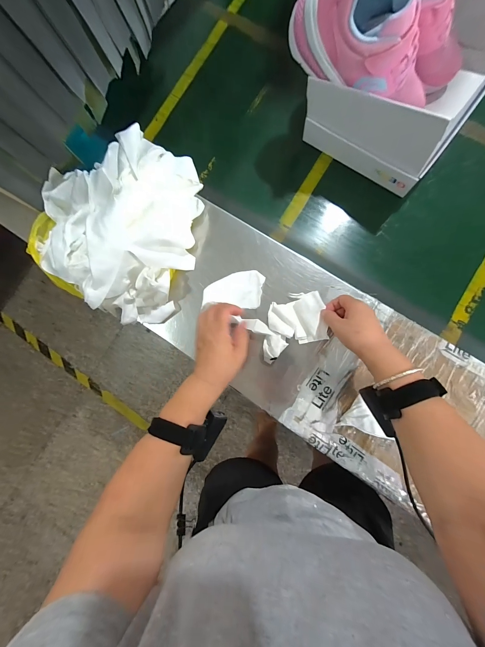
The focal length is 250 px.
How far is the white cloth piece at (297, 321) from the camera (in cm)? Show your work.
Opposite edges: (268, 327), (327, 327)
Actual span ≈ 10.2 cm
Span in pixels = 327 − 268 = 59 px
Depth = focal length × actual span / span in pixels = 250 × 10.2 / 59 = 43.2 cm
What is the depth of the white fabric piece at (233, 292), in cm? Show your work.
Opposite edges: (204, 289), (262, 291)
Actual span ≈ 10.3 cm
Span in pixels = √((262 − 204)² + (291 − 289)²) = 58 px
Depth = focal length × actual span / span in pixels = 250 × 10.3 / 58 = 44.4 cm
